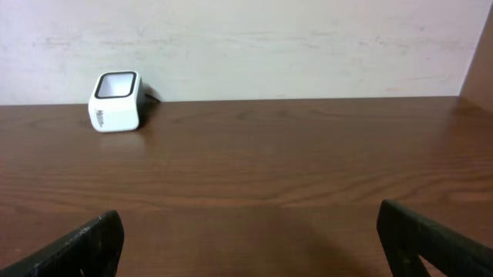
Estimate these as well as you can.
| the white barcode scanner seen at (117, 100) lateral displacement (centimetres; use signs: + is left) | 23.8 |
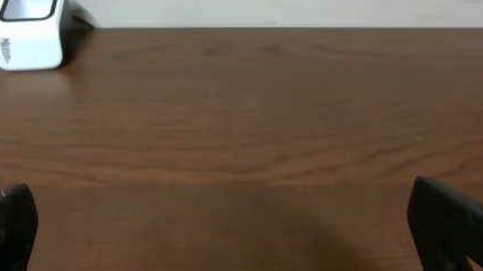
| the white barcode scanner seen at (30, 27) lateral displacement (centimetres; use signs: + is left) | 23.7 |
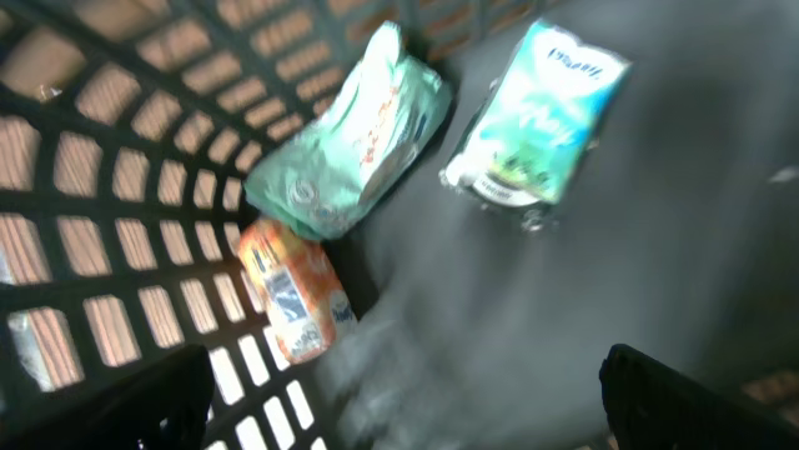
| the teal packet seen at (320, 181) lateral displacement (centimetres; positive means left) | 4.1 |
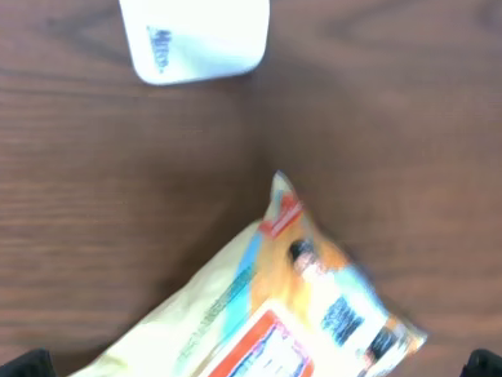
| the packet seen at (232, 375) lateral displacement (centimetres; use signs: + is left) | 1.0 |
